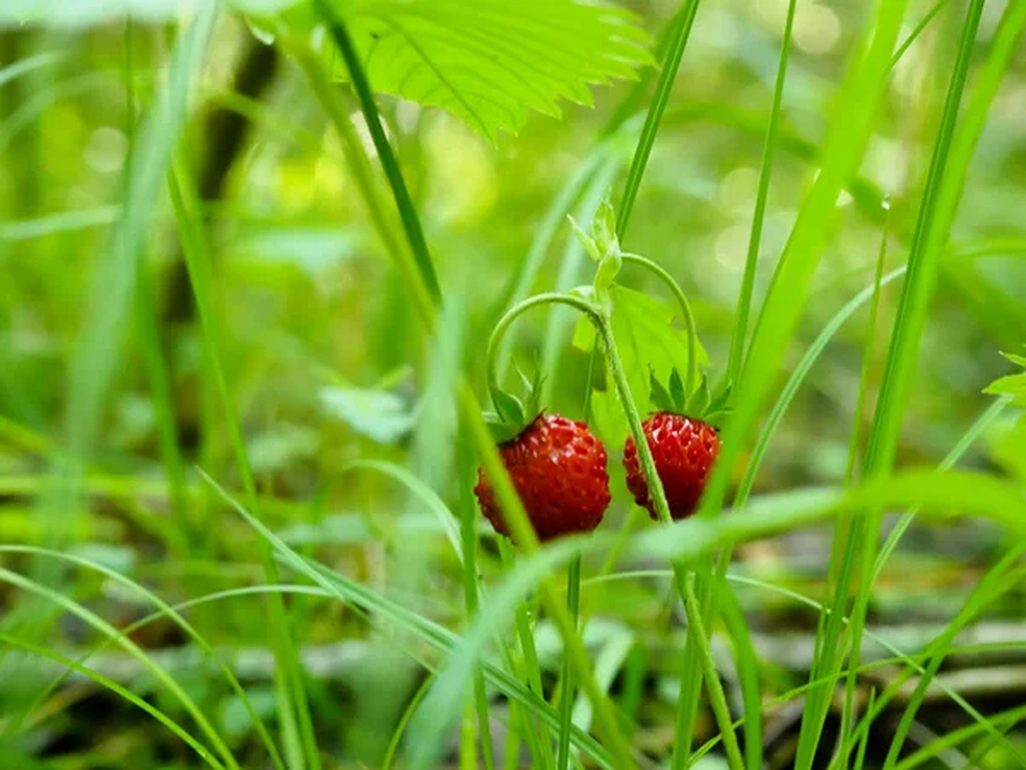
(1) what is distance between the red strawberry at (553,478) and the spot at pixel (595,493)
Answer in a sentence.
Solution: My estimate is 0.5 centimeters.
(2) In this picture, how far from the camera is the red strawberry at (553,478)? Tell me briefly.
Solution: About 15.4 centimeters.
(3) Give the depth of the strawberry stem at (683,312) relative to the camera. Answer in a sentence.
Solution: It's roughly 16.3 centimeters from the lens.
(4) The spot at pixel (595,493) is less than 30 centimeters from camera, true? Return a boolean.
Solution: true
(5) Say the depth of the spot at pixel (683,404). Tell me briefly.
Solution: 16.7 centimeters or so.
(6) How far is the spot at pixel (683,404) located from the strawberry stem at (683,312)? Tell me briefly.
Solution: Estimated: 1.0 centimeters.
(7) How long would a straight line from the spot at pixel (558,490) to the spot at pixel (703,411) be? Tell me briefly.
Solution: Best guess: 2.1 centimeters.
